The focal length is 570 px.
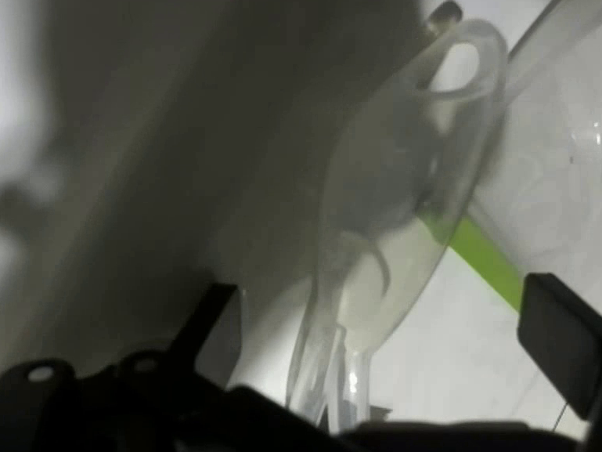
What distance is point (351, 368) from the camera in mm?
182

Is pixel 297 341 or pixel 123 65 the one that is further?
pixel 297 341

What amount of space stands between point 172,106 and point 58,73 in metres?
0.026

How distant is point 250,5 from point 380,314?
0.304 feet

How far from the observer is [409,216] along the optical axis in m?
0.165

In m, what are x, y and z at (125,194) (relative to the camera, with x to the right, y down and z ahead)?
(-0.042, -0.007, 0.135)

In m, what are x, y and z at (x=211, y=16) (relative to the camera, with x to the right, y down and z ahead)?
(-0.021, -0.050, 0.134)

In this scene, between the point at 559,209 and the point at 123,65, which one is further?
the point at 559,209

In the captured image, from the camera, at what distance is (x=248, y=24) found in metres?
0.141

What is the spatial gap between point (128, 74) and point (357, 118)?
0.072 m

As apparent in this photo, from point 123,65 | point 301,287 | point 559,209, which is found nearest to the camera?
point 123,65

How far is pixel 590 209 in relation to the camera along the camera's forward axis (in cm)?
35.8

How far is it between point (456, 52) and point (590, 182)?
0.202 m

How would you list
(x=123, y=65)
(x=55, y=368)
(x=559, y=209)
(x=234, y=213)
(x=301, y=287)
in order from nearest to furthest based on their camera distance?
(x=55, y=368) < (x=123, y=65) < (x=234, y=213) < (x=301, y=287) < (x=559, y=209)

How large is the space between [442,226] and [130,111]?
0.092m

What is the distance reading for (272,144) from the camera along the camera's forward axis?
158 millimetres

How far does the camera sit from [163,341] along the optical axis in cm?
15.4

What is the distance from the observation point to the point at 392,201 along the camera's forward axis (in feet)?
0.542

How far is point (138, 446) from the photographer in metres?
0.112

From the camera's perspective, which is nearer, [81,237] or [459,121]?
[81,237]

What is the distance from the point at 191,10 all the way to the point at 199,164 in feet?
0.120

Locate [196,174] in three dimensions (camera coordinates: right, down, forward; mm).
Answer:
(-27, -13, 145)

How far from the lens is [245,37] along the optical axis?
5.59 inches
